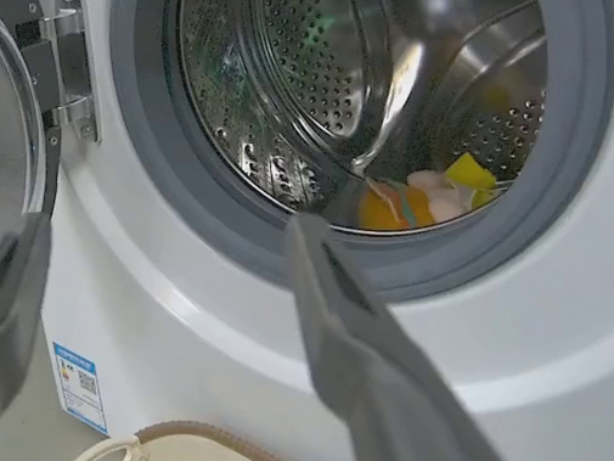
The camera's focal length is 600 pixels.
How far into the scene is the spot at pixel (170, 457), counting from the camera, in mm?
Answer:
567
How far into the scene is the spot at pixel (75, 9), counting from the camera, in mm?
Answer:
455
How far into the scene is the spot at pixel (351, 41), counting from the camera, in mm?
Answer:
772
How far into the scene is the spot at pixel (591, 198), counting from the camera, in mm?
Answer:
367
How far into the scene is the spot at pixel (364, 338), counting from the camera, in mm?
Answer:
87
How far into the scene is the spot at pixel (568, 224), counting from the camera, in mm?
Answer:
379
